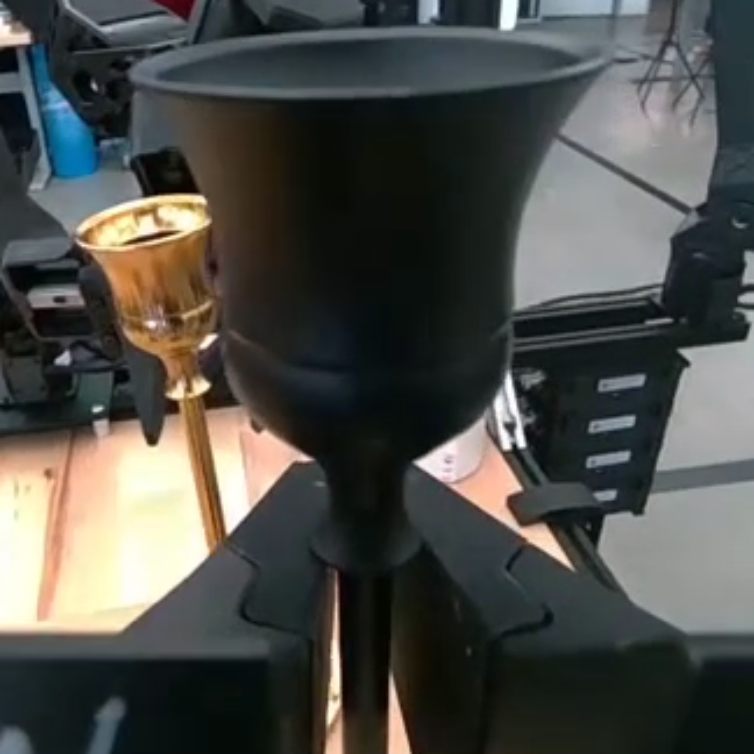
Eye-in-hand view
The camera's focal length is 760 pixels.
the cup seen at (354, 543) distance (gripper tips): 3cm.
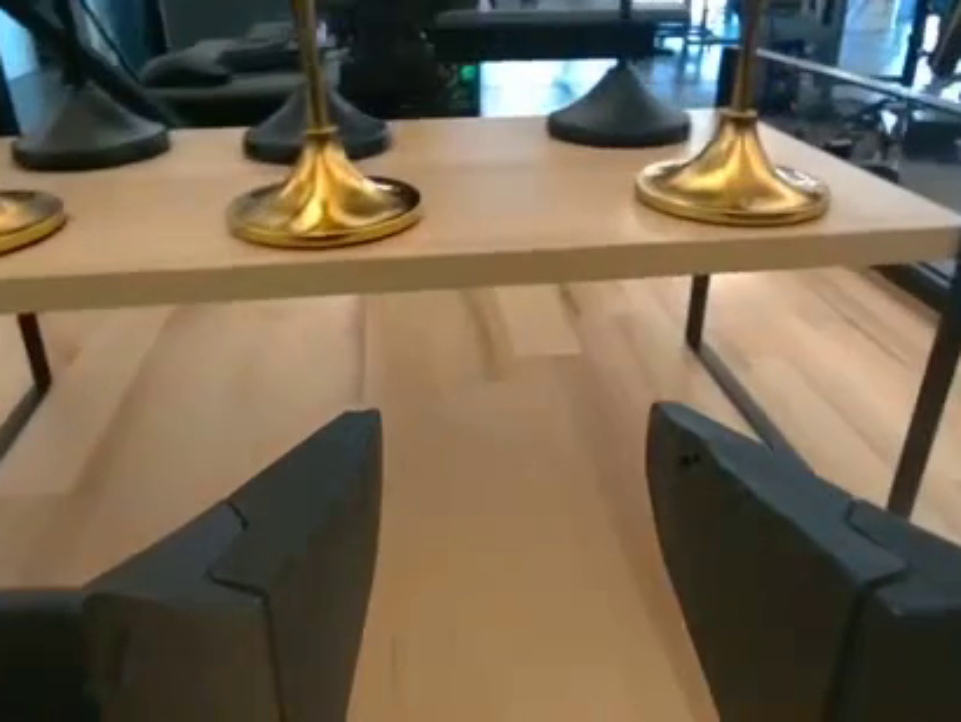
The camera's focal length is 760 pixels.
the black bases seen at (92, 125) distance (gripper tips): 32cm.
